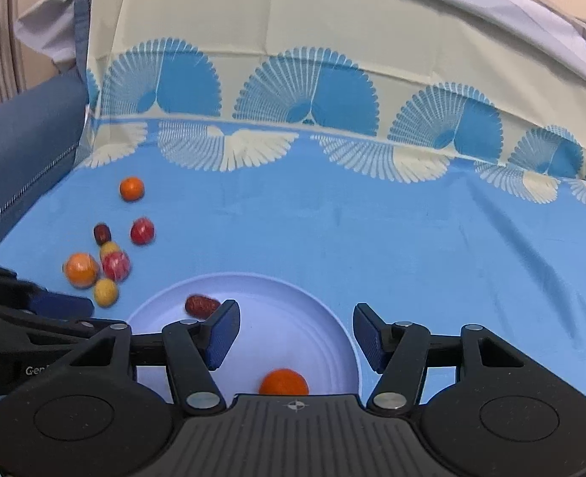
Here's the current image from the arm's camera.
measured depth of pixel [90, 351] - 70 mm.
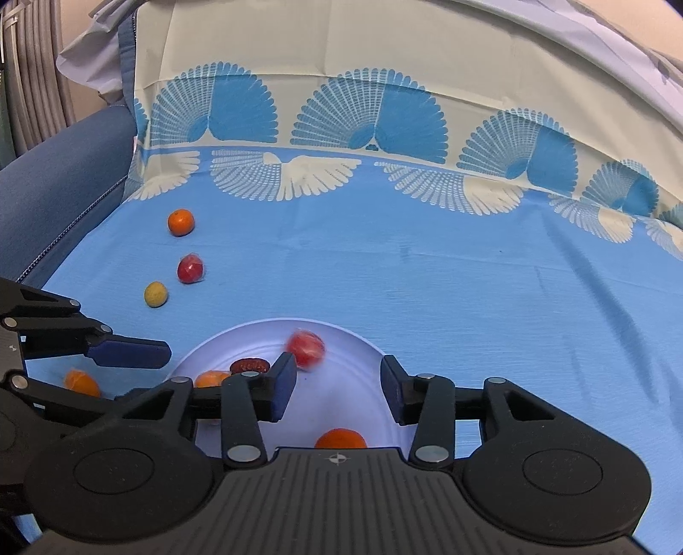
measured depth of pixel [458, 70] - 436 mm.
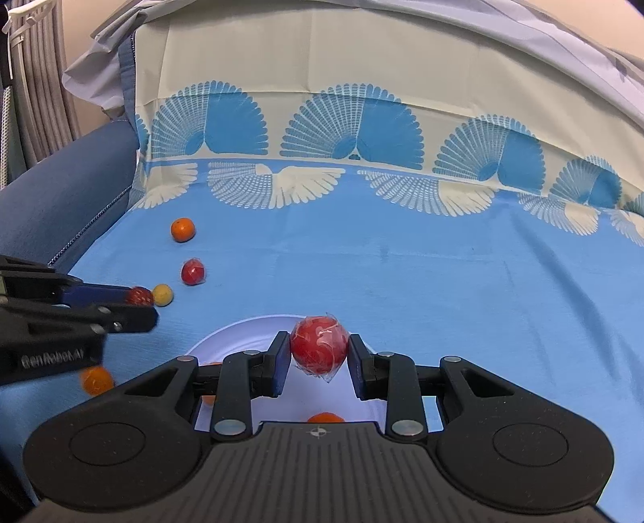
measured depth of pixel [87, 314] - 116 mm.
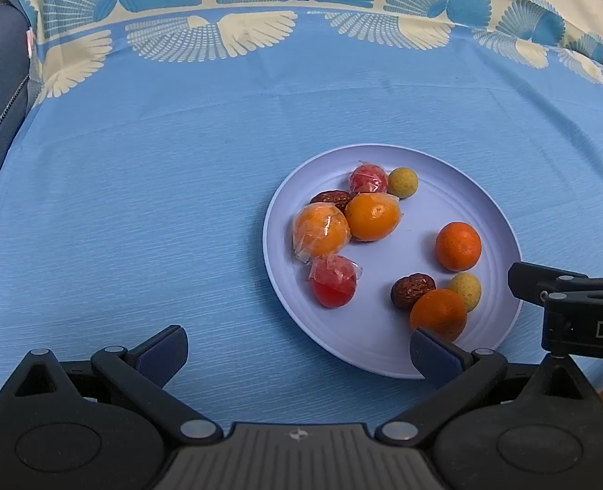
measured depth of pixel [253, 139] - 323 mm.
